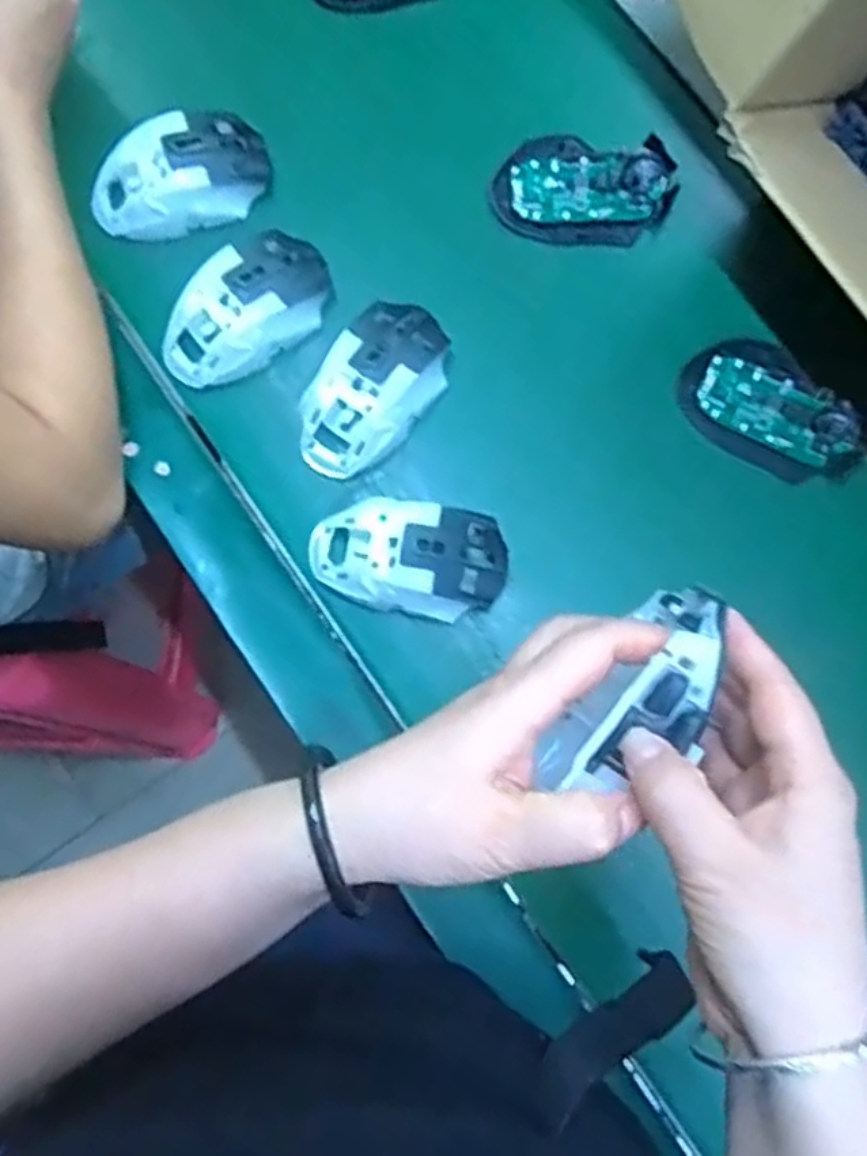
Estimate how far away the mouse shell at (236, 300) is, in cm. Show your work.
Endpoints: (163, 364), (320, 253)
Real size ~ 12.0 cm
Size in the image = sqrt((320 - 163)**2 + (364 - 253)**2) = 192 px
Focal length ~ 930 px
Distance = focal length * real size / size in the image = 930 * 12.0 / 192 = 58.1 cm
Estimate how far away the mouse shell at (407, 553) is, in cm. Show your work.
Endpoints: (310, 535), (507, 577)
Real size ~ 12.0 cm
Size in the image = sqrt((507 - 310)**2 + (577 - 535)**2) = 201 px
Distance = focal length * real size / size in the image = 930 * 12.0 / 201 = 55.5 cm
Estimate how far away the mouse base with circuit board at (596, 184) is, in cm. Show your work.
Endpoints: (490, 188), (679, 188)
Real size ~ 12.3 cm
Size in the image = 679 - 490 = 189 px
Distance = focal length * real size / size in the image = 930 * 12.3 / 189 = 60.5 cm
